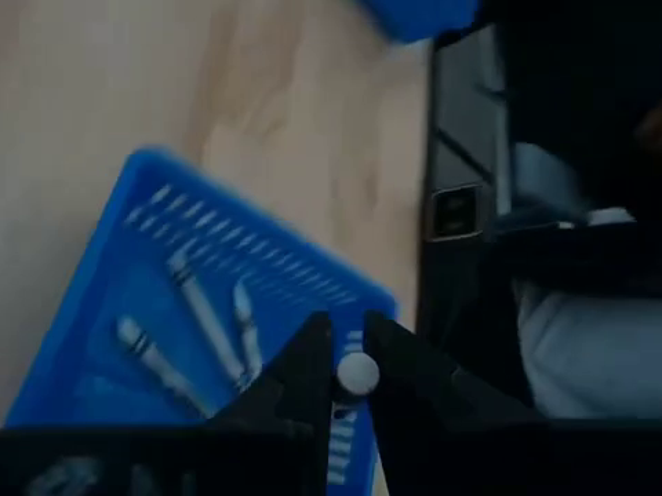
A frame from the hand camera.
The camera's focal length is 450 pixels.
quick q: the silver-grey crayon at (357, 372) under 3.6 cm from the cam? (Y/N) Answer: N
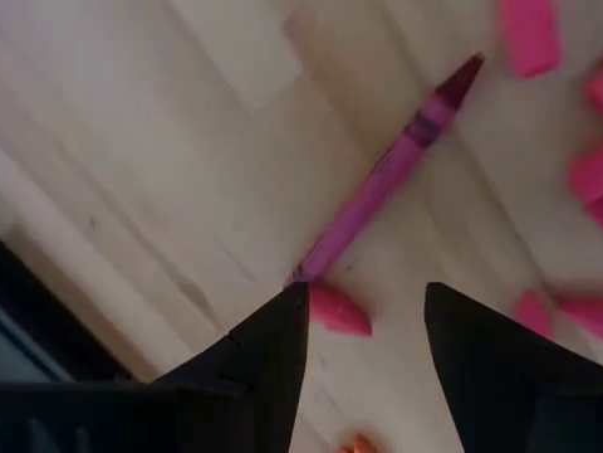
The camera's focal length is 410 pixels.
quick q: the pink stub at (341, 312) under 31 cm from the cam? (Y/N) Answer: Y
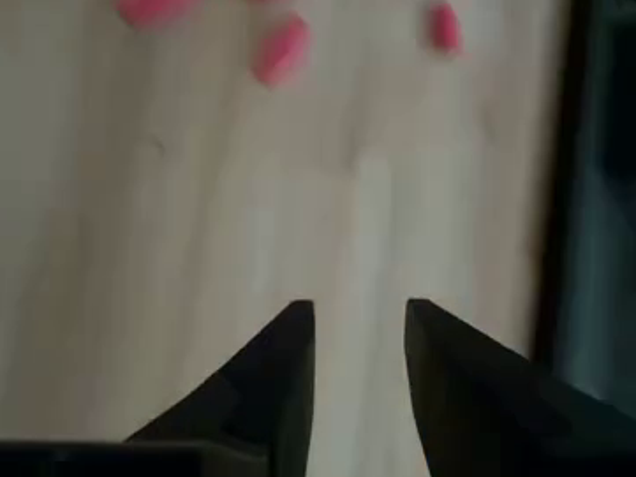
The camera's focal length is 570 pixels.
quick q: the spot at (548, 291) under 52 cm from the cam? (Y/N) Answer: Y
